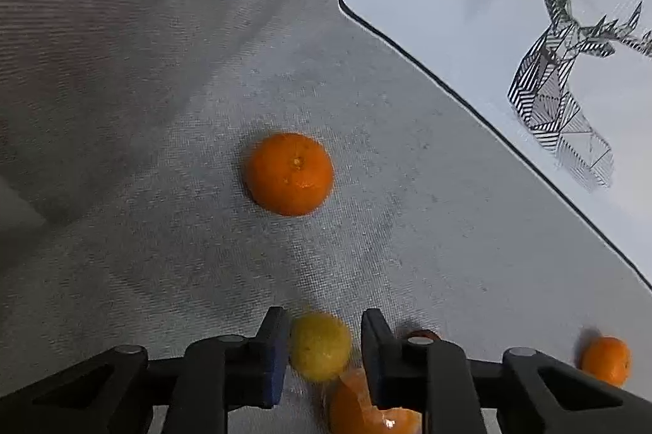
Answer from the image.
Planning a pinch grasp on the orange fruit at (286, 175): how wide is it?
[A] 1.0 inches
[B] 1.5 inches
B
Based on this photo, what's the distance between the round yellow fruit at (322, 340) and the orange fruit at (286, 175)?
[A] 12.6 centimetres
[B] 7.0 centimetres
B
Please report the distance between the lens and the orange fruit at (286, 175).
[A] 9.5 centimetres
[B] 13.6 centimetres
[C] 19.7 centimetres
C
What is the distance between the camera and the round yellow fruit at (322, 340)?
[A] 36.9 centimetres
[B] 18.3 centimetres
B
